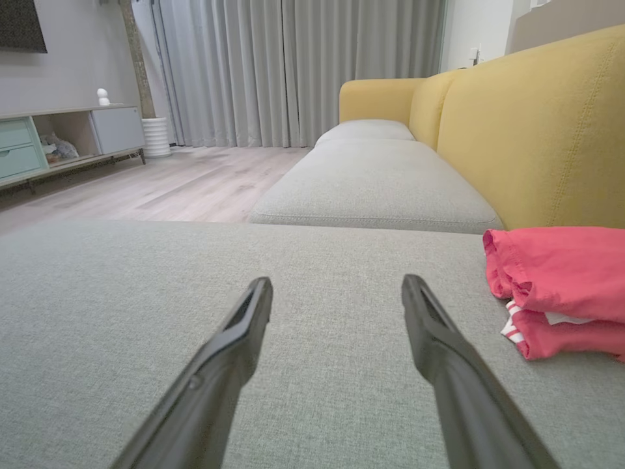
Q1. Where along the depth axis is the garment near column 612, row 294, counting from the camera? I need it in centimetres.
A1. Approximately 20.9 cm

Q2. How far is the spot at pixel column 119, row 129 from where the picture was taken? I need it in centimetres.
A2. Approximately 274.8 cm

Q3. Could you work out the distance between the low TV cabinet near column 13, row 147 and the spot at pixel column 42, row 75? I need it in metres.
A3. Approximately 0.848 m

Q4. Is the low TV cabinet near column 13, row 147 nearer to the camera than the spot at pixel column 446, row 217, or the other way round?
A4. The spot at pixel column 446, row 217

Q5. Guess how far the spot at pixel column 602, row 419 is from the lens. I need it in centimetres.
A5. Approximately 17.6 cm

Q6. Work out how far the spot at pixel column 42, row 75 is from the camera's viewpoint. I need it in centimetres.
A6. Approximately 243.4 cm

